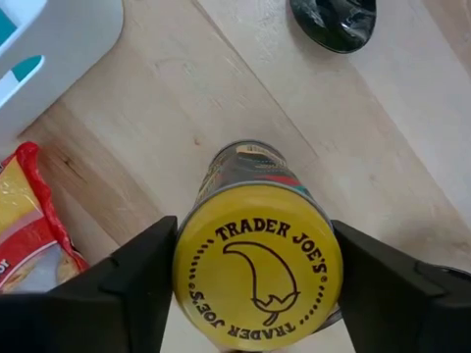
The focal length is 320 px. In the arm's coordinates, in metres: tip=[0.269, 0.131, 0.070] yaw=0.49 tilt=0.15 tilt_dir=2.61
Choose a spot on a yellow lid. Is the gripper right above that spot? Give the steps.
Yellow lid: pixel (254, 270)
Spot straight below the gripper: (253, 231)
Error right in the image ≈ 0.000 m
Error up in the image ≈ 0.000 m
Image right, in the arm's axes = (cos(yaw), sin(yaw)) = (cos(0.49), sin(0.49)) = (0.882, 0.471)
Image up, in the arm's axes = (-sin(yaw), cos(yaw)) = (-0.471, 0.882)
Move = error right × image right + error up × image up = 0.000 × (0.882, 0.471) + 0.000 × (-0.471, 0.882) = (0.000, 0.000) m
Target = tip + move = (0.269, 0.131) + (0.000, 0.000) = (0.269, 0.131) m
Length of the move = √(0.000² + 0.000²) = 0.000 m
Lined up (within 0.02 m)? 0.000 < 0.02, so yes
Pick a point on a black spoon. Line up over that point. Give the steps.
Black spoon: pixel (332, 23)
Spot straight below the gripper: (253, 231)
Error right in the image ≈ 0.036 m
Error up in the image ≈ 0.080 m
Image right, in the arm's axes = (cos(yaw), sin(yaw)) = (cos(0.49), sin(0.49)) = (0.882, 0.471)
Image up, in the arm's axes = (-sin(yaw), cos(yaw)) = (-0.471, 0.882)
Move = error right × image right + error up × image up = 0.036 × (0.882, 0.471) + 0.080 × (-0.471, 0.882) = (-0.006, 0.088) m
Target = tip + move = (0.269, 0.131) + (-0.006, 0.088) = (0.263, 0.219) m
Length of the move = √((-0.006)² + 0.088²) = 0.088 m
Lined up already (within 0.02 m)? 0.088 ≥ 0.02, so no
